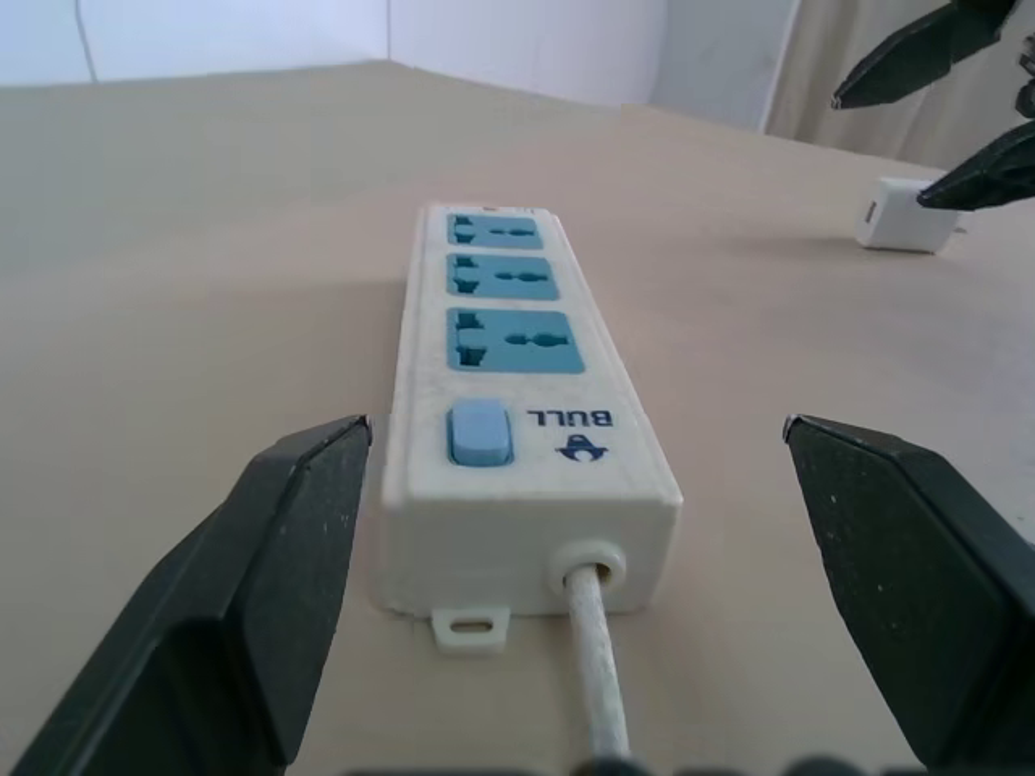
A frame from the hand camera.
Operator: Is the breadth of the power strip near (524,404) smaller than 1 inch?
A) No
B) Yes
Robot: A)
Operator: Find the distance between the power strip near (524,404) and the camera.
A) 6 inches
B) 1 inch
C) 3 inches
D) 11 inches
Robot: A)
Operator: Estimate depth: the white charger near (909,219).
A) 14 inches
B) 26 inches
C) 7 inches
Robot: A)
